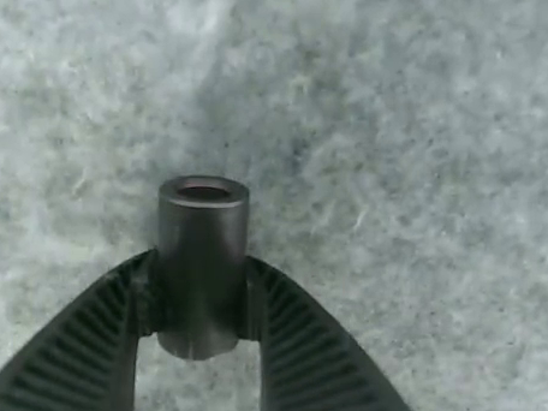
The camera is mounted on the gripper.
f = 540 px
A gripper closing on the black sleeve located at (203, 220) needs an opening of about eighteen millimetres.
Measured end to end, the black sleeve located at (203, 220) is approximately thirty-nine millimetres.
The picture puts the black sleeve located at (203, 220) at a depth of one hundred five millimetres.
